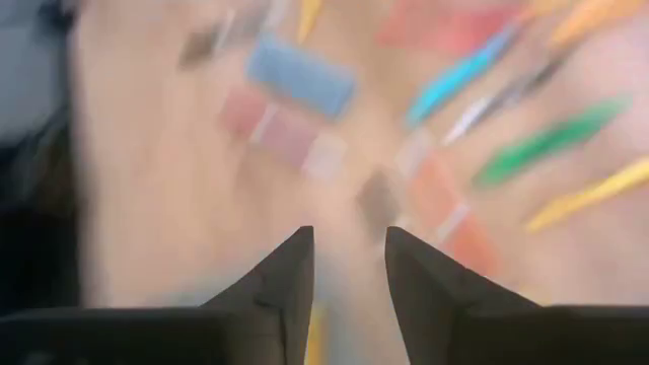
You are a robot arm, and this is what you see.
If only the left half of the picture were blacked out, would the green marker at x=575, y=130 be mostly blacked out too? No
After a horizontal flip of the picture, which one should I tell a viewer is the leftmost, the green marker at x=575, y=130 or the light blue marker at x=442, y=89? The green marker
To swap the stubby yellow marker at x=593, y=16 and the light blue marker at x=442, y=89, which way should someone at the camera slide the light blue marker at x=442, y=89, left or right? Right
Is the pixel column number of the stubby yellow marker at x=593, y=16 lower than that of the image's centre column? No
